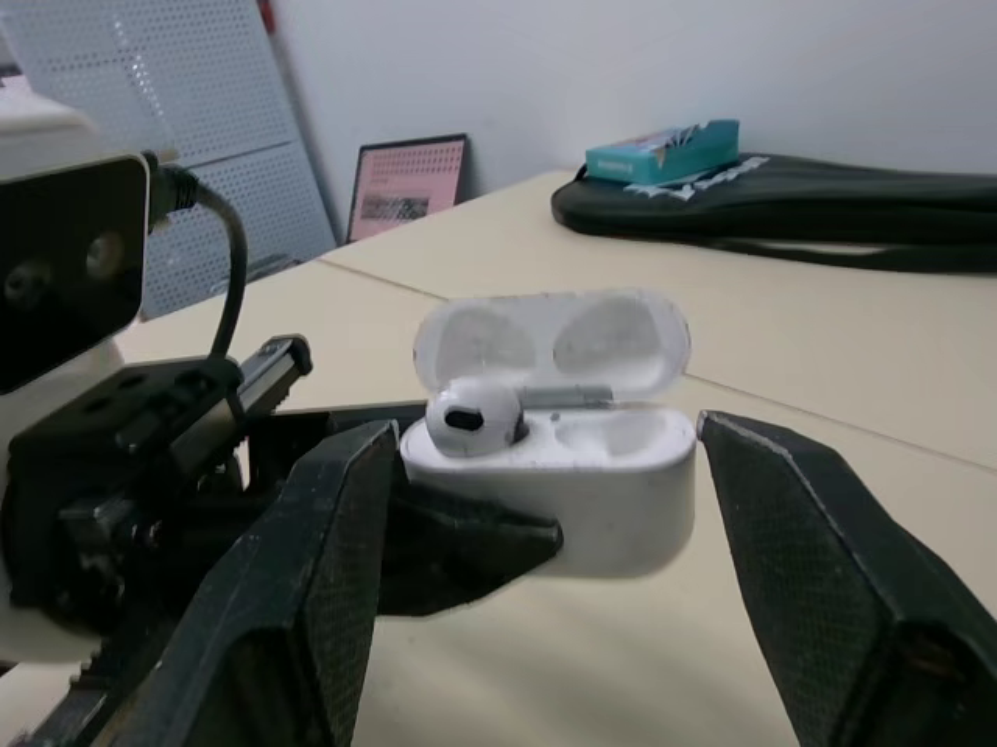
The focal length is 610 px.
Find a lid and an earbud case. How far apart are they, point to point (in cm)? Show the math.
Lid: pixel (603, 346), depth ≈ 11.9 cm
Earbud case: pixel (600, 462), depth ≈ 10.2 cm
Difference in the image plane ≈ 2.1 cm
Depth difference = 11.9 - 10.2 = 1.7 cm
Total distance = √(difference in the image plane² + depth difference²) = √(2.1² + 1.7²) = 2.7 cm
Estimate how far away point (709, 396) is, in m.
0.34
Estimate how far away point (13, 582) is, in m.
0.11
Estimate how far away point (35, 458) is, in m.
0.11
